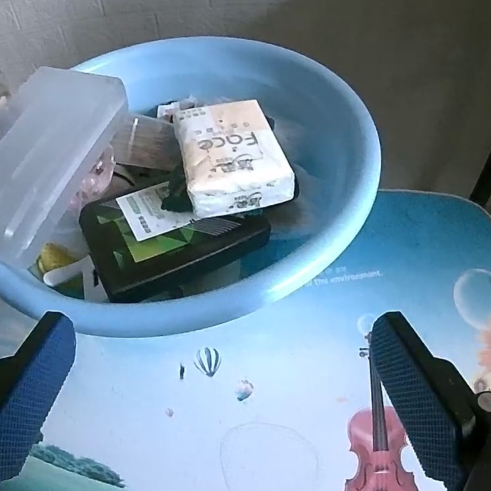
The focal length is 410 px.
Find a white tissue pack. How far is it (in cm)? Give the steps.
Pixel: (235, 165)
Endpoints: (184, 166), (280, 147)
Span in pixels = sqrt((280 - 184)**2 + (166 - 147)**2) = 98 px
True span ~ 4.4 cm
Distance = focal length * true span / span in pixels = 410 * 4.4 / 98 = 18.4 cm
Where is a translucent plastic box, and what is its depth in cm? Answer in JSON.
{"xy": [0, 200], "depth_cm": 16.4}
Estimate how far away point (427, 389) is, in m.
0.068
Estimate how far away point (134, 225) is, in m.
0.193
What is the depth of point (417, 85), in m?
0.655
